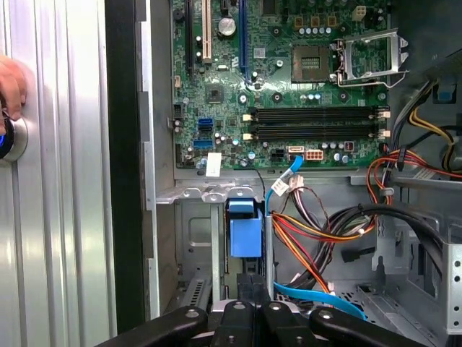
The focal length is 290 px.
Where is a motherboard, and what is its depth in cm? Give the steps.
Pixel: (262, 100)
Edge pixels: (173, 84), (382, 84)
Size in pixels = 382 − 173 = 209 px
Physical size ≈ 23.4 cm
Depth = focal length × physical size / size in pixels = 290 × 23.4 / 209 = 32.5 cm
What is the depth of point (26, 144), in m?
0.36
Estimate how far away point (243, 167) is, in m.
0.33
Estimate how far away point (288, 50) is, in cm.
32.3
